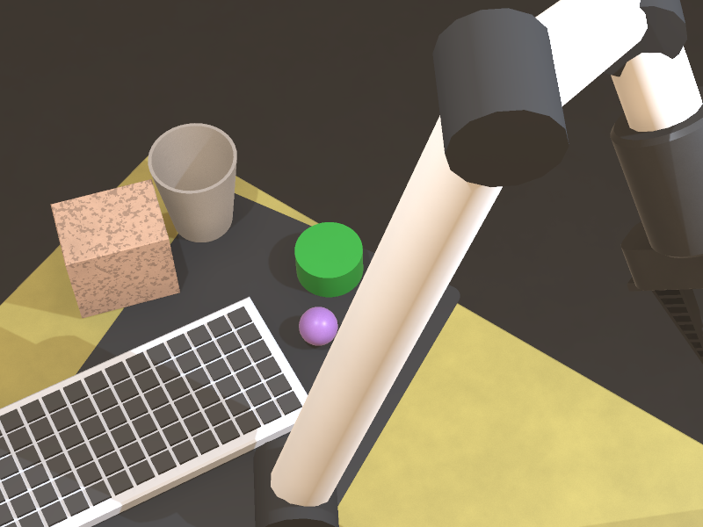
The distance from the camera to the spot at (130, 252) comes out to 1.28 m.
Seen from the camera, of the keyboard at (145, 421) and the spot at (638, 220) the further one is the spot at (638, 220).
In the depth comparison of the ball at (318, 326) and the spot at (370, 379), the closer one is the spot at (370, 379).
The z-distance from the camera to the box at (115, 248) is 1.27 m.
